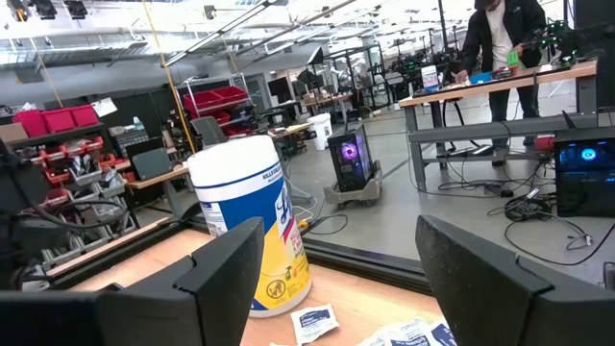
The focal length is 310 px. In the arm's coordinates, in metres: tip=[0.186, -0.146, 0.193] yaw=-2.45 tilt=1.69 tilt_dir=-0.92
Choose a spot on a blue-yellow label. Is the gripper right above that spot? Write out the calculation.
Blue-yellow label: pixel (274, 259)
Spot straight below the gripper: below the image
Offset right in the image: about -0.086 m
Offset up in the image: about 0.239 m
Image right, in the arm's axes = (cos(yaw), sin(yaw)) = (cos(-2.45), sin(-2.45)) = (-0.770, -0.638)
Image up, in the arm's axes = (-sin(yaw), cos(yaw)) = (0.638, -0.770)
Move = offset right * image right + offset up * image up = -0.086 * (-0.770, -0.638) + 0.239 * (0.638, -0.770) = (0.219, -0.129) m
Target = tip + move = (0.186, -0.146) + (0.219, -0.129) = (0.405, -0.275) m
Length of the move = sqrt(0.219^2 + (-0.129)^2) = 0.254 m
Lined up (within 0.02 m)? 0.254 >= 0.02, so no
